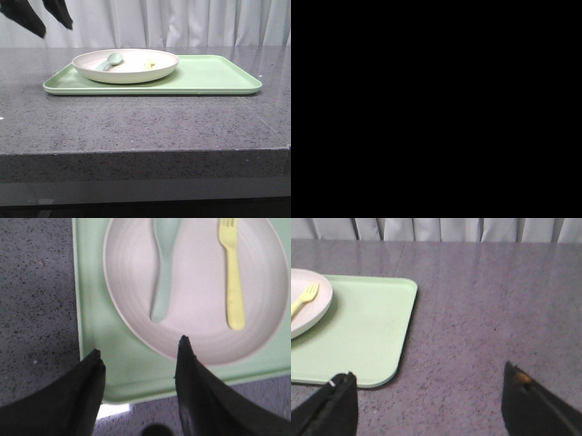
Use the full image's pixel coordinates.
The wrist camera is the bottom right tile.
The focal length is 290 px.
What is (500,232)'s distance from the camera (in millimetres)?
709

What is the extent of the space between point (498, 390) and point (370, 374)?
163mm

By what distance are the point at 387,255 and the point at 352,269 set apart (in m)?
0.097

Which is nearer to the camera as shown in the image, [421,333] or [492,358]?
[492,358]

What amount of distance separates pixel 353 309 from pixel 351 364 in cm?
12.9

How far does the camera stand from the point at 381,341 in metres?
0.428

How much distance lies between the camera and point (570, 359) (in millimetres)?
408

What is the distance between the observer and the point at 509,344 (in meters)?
0.431

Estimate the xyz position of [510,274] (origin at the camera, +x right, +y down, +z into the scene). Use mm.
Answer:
(149, -106, 592)

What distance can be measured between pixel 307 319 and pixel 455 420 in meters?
0.292

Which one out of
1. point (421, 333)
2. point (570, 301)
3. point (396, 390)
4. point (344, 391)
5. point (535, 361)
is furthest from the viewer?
point (570, 301)

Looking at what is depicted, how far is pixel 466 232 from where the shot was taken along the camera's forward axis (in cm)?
72.1

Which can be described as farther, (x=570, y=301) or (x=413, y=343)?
(x=570, y=301)

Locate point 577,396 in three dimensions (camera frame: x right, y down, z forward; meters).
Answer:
(0.166, 0.082, 0.361)

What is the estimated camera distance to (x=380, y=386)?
367 millimetres

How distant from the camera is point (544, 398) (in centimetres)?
9.0

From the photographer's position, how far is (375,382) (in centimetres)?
35.8
